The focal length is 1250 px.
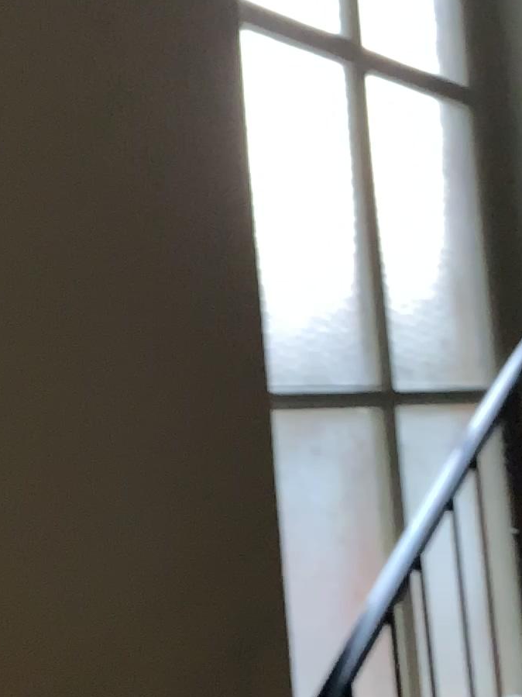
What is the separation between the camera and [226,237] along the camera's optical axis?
228 cm

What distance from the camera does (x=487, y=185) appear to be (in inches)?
147

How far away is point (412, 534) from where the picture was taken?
7.38 ft

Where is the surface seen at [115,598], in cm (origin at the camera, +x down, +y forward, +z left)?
(39, 195, 23)

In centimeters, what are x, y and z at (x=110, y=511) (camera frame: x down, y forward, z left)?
(26, 196, 24)

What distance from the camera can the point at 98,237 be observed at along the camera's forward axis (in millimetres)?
2003

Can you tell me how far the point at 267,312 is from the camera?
9.23ft

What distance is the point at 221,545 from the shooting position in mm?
2177

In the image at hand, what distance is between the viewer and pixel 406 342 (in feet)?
11.1

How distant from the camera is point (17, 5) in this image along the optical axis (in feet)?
6.22

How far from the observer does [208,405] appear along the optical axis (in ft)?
7.20

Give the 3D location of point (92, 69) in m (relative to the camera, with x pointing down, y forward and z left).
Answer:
(-0.46, 2.03, 0.27)
